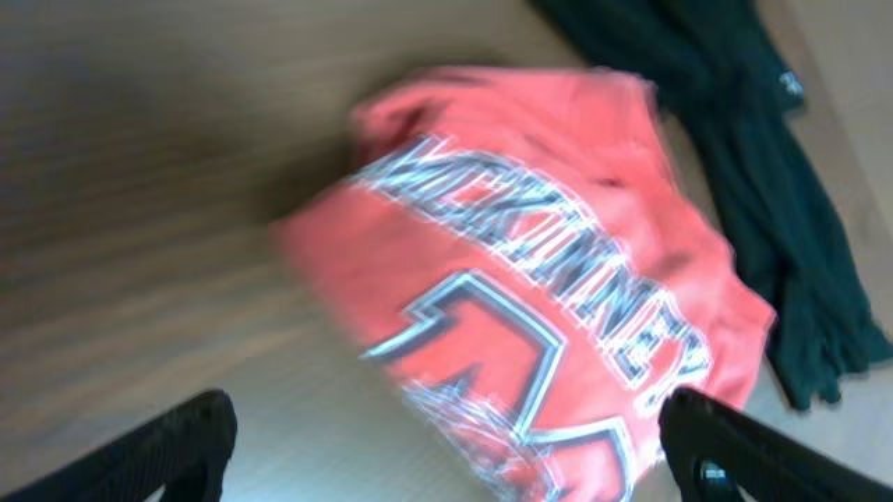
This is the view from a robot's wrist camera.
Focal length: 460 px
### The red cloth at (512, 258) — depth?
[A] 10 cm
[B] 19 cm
B

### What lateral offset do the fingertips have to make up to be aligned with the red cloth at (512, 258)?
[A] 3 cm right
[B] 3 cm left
A

